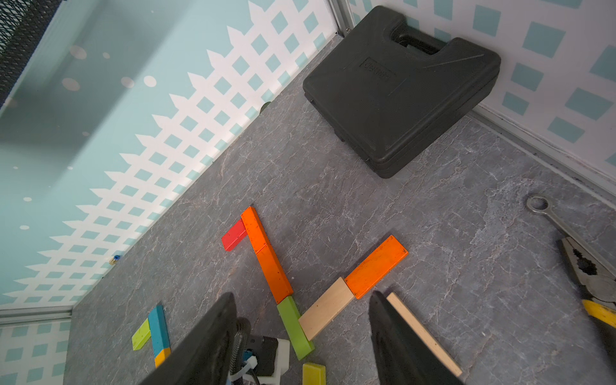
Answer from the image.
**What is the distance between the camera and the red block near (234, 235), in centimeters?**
approx. 43.7 centimeters

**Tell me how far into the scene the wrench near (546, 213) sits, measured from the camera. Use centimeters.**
approx. 23.2 centimeters

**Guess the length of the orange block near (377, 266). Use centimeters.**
approx. 9.0 centimeters

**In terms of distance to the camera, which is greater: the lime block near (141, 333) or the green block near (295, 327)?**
the lime block

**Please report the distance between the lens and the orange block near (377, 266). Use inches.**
approx. 11.4 inches

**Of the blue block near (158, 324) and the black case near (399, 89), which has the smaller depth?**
the black case

